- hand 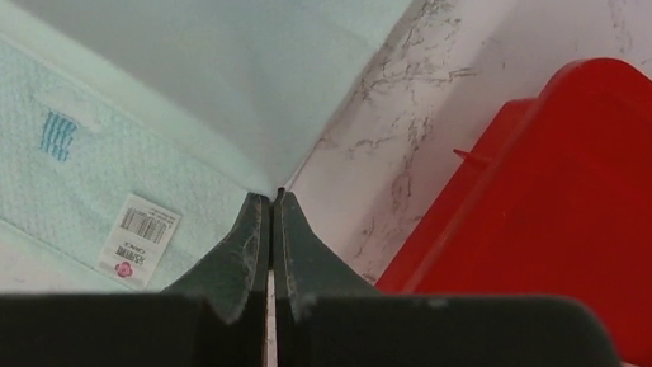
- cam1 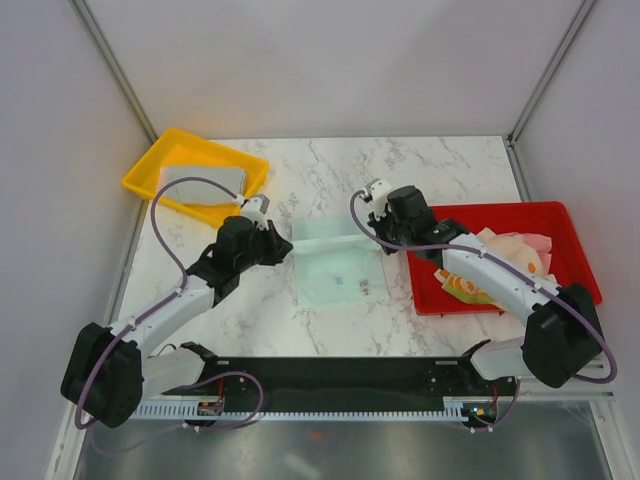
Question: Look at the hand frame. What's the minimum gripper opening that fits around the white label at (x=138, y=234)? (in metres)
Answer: Something like 0.031 metres.

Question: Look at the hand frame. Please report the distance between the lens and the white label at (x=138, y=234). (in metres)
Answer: Roughly 0.270 metres.

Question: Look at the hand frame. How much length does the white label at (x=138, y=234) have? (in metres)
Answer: 0.046 metres.

